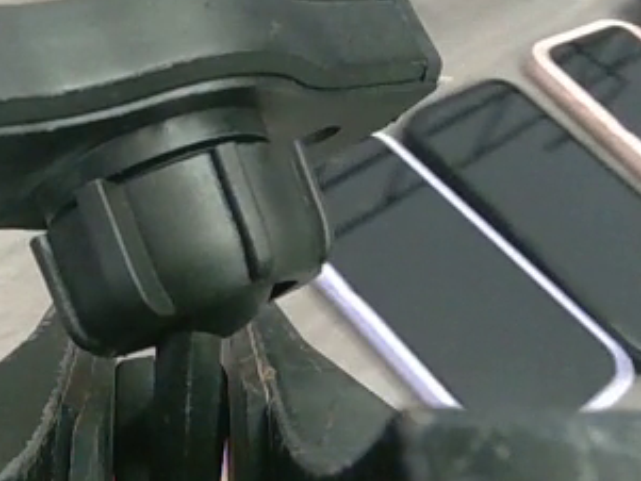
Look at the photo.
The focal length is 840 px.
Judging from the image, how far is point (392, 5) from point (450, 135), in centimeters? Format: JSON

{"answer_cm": 29.7}

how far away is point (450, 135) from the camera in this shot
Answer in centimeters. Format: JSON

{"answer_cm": 39.5}

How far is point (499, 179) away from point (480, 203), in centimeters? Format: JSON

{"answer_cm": 1.8}

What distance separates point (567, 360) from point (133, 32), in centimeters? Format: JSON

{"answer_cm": 28.2}

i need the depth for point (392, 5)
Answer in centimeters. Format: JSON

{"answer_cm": 10.3}

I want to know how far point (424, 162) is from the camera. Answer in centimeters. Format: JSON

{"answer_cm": 38.8}

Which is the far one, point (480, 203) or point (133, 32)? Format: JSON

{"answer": "point (480, 203)"}

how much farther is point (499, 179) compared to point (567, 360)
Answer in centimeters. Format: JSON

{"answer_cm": 5.2}

